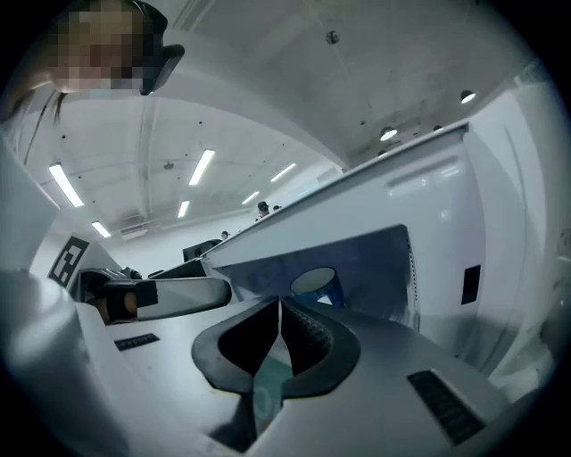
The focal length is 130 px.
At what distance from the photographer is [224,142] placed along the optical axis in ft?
9.27

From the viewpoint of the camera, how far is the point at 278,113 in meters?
1.21

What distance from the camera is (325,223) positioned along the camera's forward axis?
0.243 feet

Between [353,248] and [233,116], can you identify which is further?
[233,116]

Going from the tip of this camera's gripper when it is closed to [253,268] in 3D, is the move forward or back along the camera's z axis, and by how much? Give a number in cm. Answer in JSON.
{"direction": "forward", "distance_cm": 21.5}

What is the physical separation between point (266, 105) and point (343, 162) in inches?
134.33

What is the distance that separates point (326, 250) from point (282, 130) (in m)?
1.76

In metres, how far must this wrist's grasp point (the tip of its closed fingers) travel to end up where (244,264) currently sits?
0.21

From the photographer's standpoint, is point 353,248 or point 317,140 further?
point 317,140

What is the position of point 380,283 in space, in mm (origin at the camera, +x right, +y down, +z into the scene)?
(205, 116, 241)

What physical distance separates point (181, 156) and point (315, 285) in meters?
3.92

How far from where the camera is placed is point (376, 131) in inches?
131.48

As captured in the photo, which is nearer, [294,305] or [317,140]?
[294,305]

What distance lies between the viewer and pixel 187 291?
94 mm

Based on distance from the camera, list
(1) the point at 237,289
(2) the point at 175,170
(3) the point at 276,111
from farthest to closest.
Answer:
1. (2) the point at 175,170
2. (3) the point at 276,111
3. (1) the point at 237,289

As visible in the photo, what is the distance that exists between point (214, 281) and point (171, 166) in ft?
9.92

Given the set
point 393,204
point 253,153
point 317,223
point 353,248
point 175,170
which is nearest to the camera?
point 393,204

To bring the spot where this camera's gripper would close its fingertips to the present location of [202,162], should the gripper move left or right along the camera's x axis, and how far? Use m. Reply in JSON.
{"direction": "left", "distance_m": 1.622}

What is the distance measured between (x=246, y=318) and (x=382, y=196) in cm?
9.6

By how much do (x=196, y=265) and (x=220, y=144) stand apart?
143.94 inches

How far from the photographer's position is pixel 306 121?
71.77 inches

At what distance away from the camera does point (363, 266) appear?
0.32m

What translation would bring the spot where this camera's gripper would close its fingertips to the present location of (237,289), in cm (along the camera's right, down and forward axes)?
(-9.3, 7.7, 16.0)

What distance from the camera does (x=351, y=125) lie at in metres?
2.95

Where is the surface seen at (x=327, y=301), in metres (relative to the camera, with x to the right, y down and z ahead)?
(0.060, 0.099, 0.167)

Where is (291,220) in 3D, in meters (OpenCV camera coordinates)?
(0.005, -0.006, 0.087)

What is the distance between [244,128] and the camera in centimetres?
268.7
